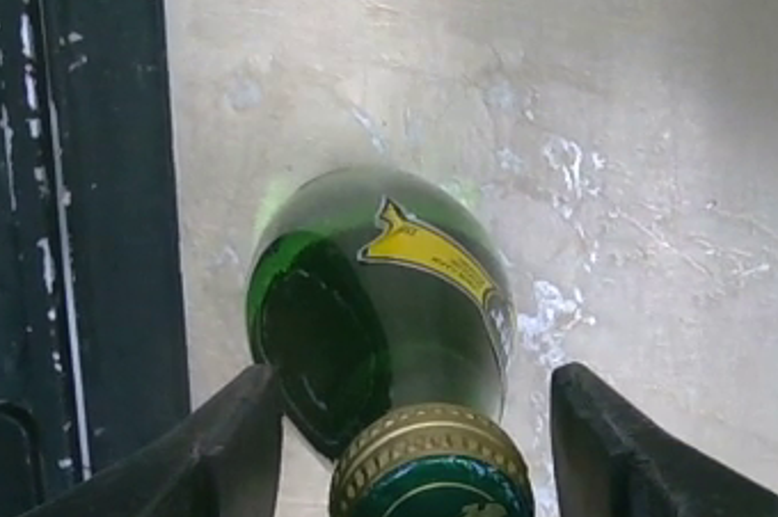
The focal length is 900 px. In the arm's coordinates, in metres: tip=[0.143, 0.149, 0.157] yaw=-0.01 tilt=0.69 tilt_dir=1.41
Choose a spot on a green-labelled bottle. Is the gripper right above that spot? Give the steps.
Green-labelled bottle: at (378, 312)
Where the gripper would land: (415, 379)
Gap right in the picture ≈ -0.005 m
Gap up in the picture ≈ 0.007 m
Picture right, in the arm's axes = (cos(yaw), sin(yaw)) = (cos(-0.01), sin(-0.01)) = (1.000, -0.010)
Picture up, in the arm's axes = (-sin(yaw), cos(yaw)) = (0.010, 1.000)
Move = gap right · picture right + gap up · picture up = -0.005 · (1.000, -0.010) + 0.007 · (0.010, 1.000) = (-0.005, 0.007) m
Goal = tip + move = (0.143, 0.149) + (-0.005, 0.007) = (0.138, 0.156) m
Length of the move = √((-0.005)² + 0.007²) = 0.009 m
Lined up (within 0.02 m)? 0.009 < 0.02, so yes
